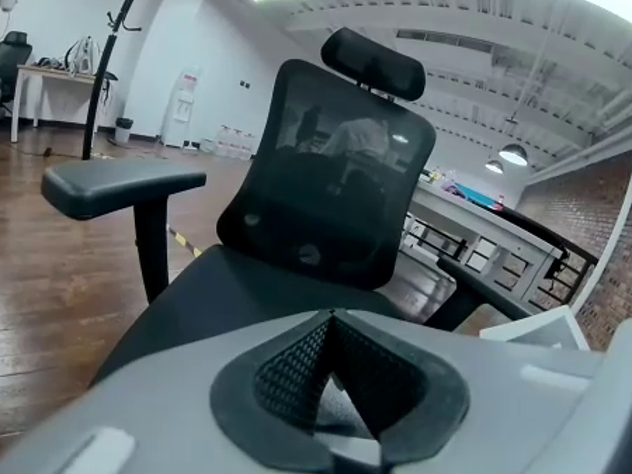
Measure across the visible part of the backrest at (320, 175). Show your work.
True size ≈ 42.3 cm
Edges: (259, 150), (406, 210)
Size in pixels = √((406 - 259)² + (210 - 150)²) = 159 px
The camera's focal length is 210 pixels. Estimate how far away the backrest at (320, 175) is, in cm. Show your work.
Depth = focal length × true size / size in pixels = 210 × 42.3 / 159 = 55.9 cm
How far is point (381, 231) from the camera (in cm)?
55.8
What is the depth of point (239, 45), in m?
2.888
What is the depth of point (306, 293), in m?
0.446
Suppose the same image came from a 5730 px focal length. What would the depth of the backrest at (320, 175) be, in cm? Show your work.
Depth = focal length × true size / size in pixels = 5730 × 42.3 / 159 = 1524.4 cm
